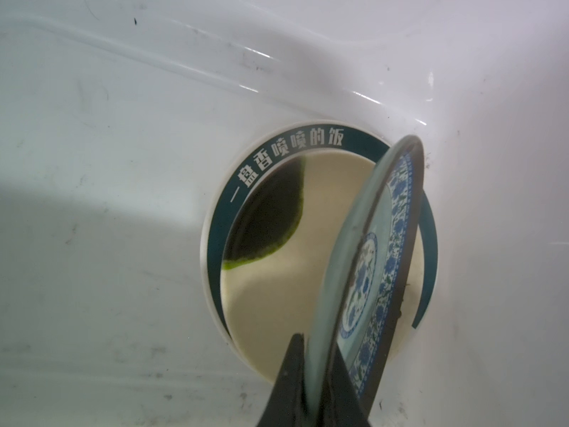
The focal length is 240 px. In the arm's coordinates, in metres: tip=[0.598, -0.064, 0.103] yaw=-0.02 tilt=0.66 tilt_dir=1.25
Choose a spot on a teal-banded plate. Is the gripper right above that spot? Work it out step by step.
Teal-banded plate: at (217, 228)
Where the gripper would land: (284, 304)
Gap right in the picture ≈ -0.047 m
Gap up in the picture ≈ 0.049 m
Picture right, in the arm's axes = (cos(yaw), sin(yaw)) = (cos(-0.02), sin(-0.02)) = (1.000, -0.020)
Picture up, in the arm's axes = (-sin(yaw), cos(yaw)) = (0.020, 1.000)
Move = gap right × picture right + gap up × picture up = -0.047 × (1.000, -0.020) + 0.049 × (0.020, 1.000) = (-0.046, 0.050) m
New position = tip + move = (0.598, -0.064) + (-0.046, 0.050) = (0.552, -0.014) m
Length of the move = √((-0.046)² + 0.050²) = 0.068 m
Lined up (within 0.02 m)? 0.068 ≥ 0.02, so no
